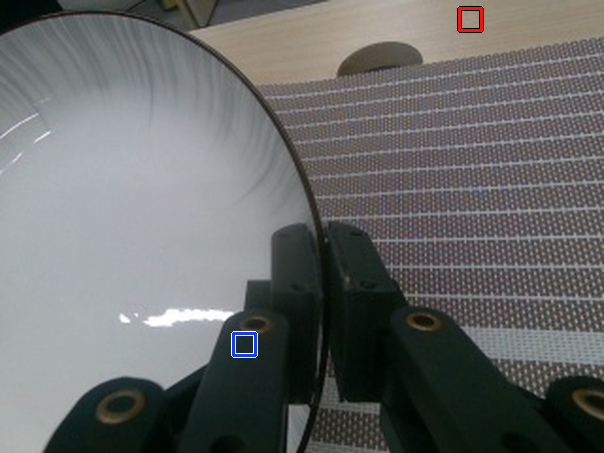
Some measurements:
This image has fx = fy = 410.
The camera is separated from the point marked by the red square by 9.8 inches.
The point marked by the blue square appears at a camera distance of 2.5 inches.
